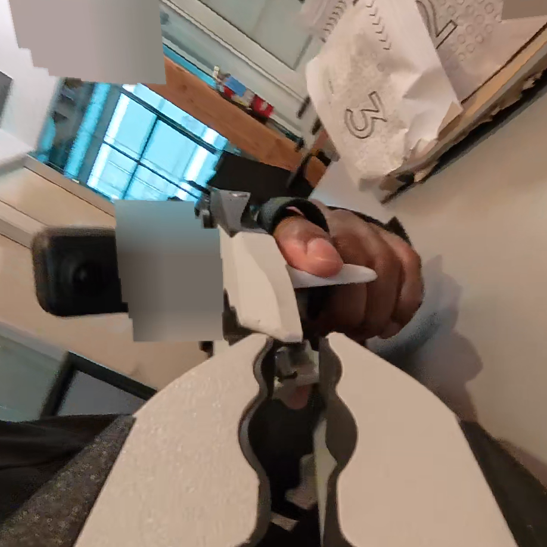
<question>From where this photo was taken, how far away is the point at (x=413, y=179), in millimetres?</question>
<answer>425 millimetres</answer>
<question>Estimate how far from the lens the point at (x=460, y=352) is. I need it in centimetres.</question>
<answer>23.2 centimetres</answer>
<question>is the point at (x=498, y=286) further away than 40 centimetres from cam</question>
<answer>No</answer>
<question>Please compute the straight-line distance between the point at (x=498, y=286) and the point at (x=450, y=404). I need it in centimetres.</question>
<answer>6.4 centimetres</answer>
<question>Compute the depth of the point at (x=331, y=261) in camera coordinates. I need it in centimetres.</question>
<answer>17.5 centimetres</answer>
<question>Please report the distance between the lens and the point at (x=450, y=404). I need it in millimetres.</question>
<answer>217 millimetres</answer>
